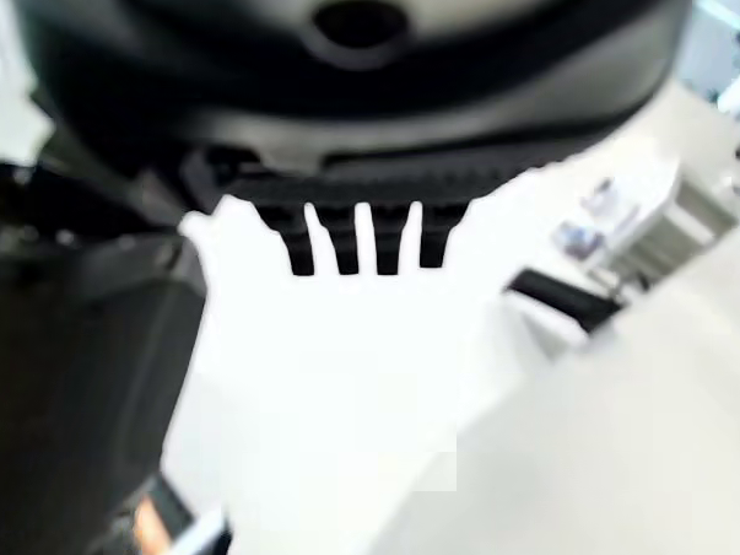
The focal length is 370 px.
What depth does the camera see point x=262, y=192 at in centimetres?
7.2 cm.

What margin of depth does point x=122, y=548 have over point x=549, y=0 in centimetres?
3.6 cm.

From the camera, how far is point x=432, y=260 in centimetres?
11.6 cm.

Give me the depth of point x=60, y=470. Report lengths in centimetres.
6.2 cm.

